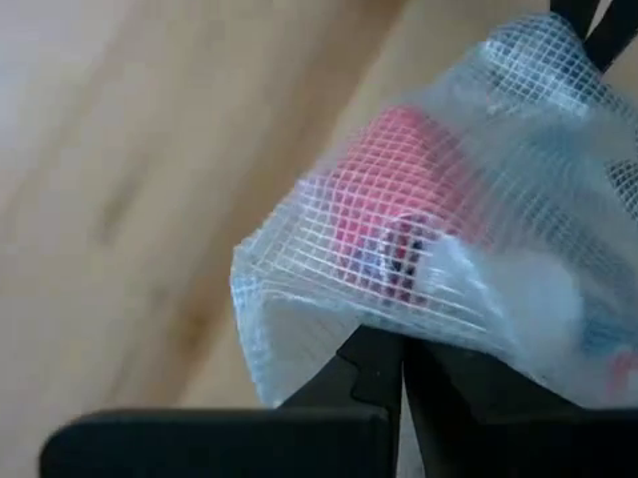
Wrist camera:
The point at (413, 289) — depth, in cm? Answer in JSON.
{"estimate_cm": 9.0}
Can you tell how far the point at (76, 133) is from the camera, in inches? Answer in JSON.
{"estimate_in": 6.6}
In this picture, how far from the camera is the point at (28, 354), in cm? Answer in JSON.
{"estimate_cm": 16.4}
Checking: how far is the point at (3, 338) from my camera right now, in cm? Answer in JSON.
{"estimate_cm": 16.4}
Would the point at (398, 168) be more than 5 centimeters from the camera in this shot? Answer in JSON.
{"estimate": true}
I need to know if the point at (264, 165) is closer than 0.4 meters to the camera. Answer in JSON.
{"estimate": true}
